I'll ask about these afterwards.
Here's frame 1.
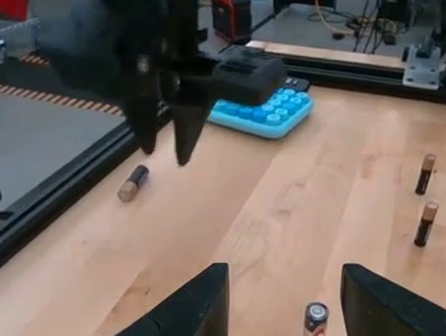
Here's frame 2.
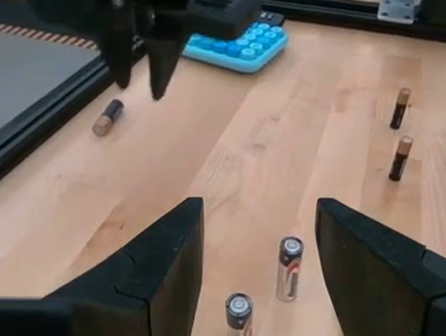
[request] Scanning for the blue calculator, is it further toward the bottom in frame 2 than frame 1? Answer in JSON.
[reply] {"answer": "no"}
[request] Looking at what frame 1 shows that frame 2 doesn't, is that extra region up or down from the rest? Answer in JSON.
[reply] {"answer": "up"}
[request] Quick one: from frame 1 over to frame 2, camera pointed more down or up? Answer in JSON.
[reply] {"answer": "down"}
